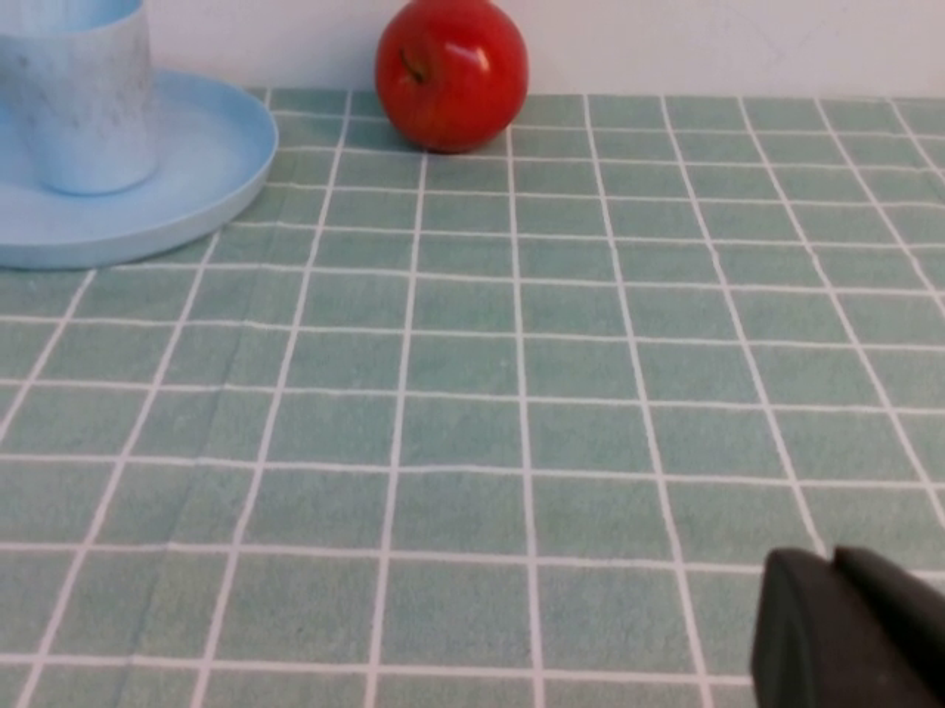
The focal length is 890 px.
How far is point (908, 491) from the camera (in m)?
0.313
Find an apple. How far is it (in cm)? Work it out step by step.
Location: (451, 71)
Opposite edges: (375, 76), (527, 76)
Size in pixels = 527 - 375 = 152 px
True size ~ 7.6 cm
Distance = focal length * true size / size in pixels = 890 * 7.6 / 152 = 44.5 cm
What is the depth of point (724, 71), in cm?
51.9
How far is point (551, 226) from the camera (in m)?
0.421
